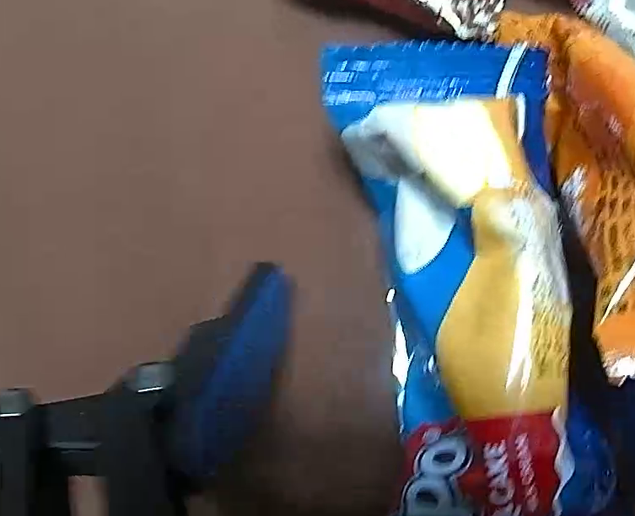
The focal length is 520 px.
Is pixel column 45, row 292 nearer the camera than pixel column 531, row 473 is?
No.

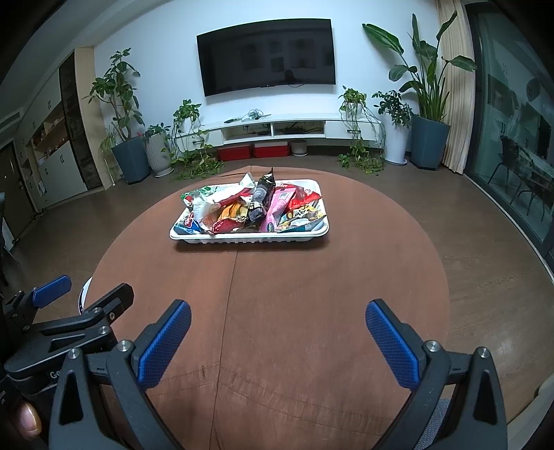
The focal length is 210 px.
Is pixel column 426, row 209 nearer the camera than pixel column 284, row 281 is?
No.

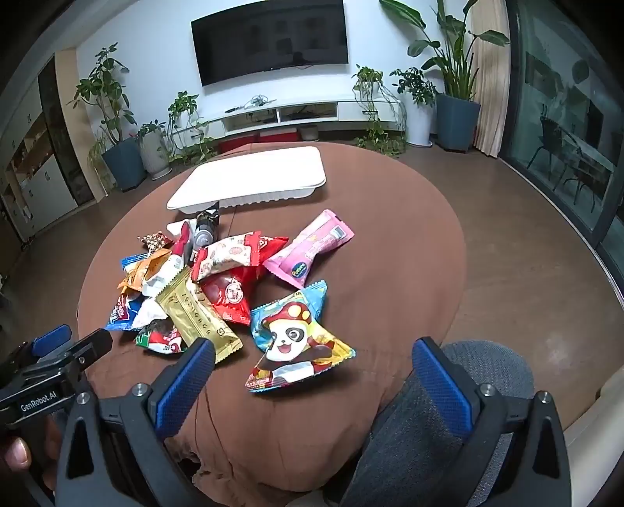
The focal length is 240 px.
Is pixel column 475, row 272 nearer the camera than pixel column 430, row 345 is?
No.

